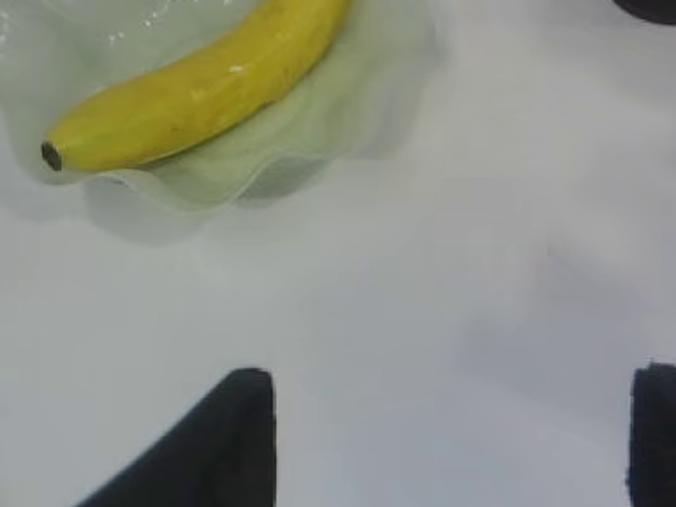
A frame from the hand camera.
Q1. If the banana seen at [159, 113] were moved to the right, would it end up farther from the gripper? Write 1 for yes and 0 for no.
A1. 0

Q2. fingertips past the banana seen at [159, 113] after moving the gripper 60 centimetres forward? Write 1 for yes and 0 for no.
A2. 1

